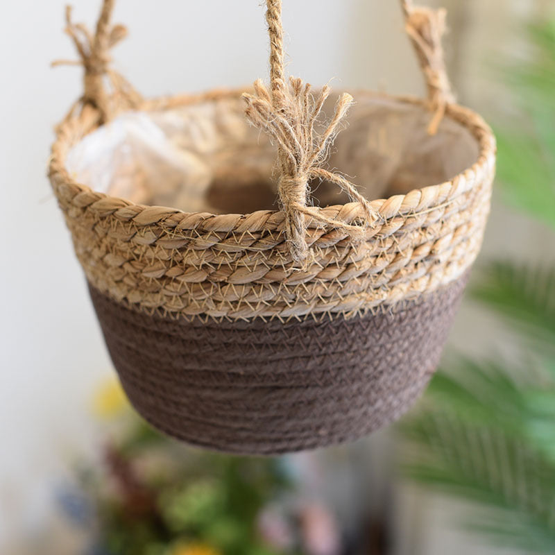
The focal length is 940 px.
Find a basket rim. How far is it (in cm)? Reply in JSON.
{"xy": [277, 216], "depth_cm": 39.7}
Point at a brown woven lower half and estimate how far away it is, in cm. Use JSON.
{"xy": [275, 373], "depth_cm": 44.2}
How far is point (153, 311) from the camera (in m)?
0.438
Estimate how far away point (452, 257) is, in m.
0.451
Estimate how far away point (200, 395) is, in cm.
45.6
